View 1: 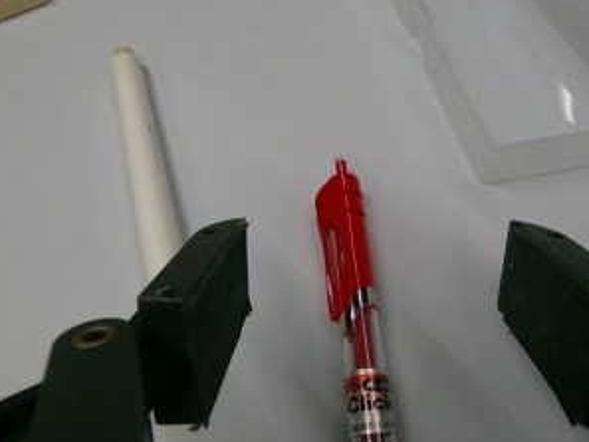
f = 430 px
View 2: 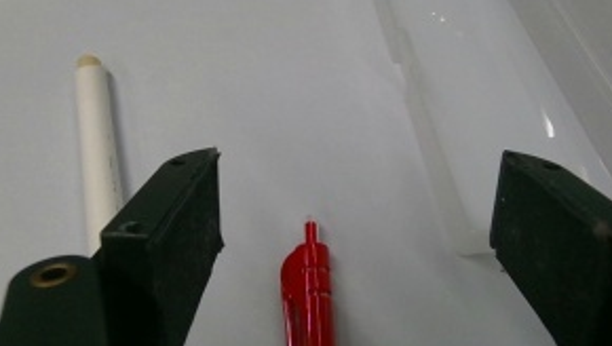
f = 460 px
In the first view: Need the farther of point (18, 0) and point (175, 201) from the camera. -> point (18, 0)
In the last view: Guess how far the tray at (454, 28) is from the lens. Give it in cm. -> 21.6
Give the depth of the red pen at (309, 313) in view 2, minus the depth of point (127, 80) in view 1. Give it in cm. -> -5.5
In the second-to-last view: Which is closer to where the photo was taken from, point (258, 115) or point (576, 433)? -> point (576, 433)
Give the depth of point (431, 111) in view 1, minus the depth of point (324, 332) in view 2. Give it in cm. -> 3.5
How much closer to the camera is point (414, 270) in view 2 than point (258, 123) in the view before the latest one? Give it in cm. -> 2.6
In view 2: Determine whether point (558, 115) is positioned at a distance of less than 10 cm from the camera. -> no
